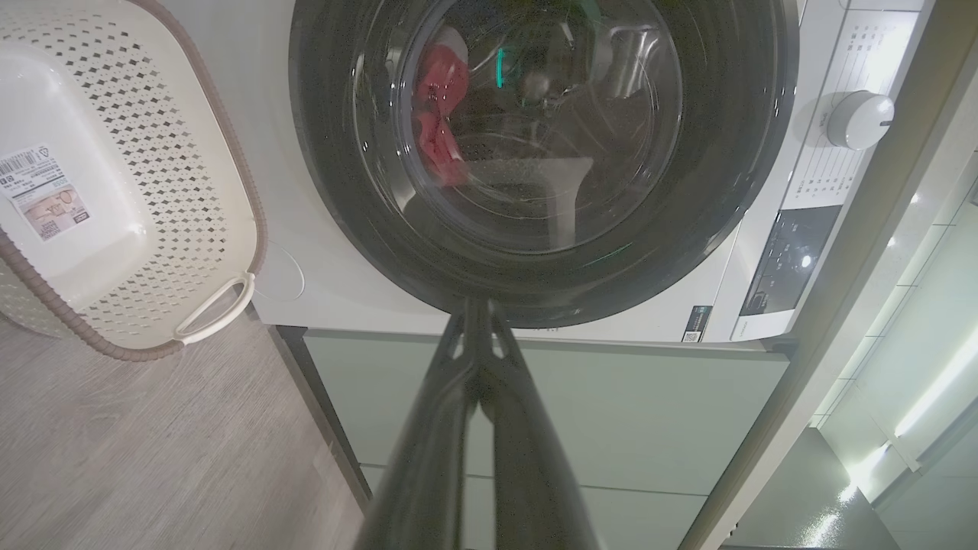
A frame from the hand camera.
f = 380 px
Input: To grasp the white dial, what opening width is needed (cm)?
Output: 5.8
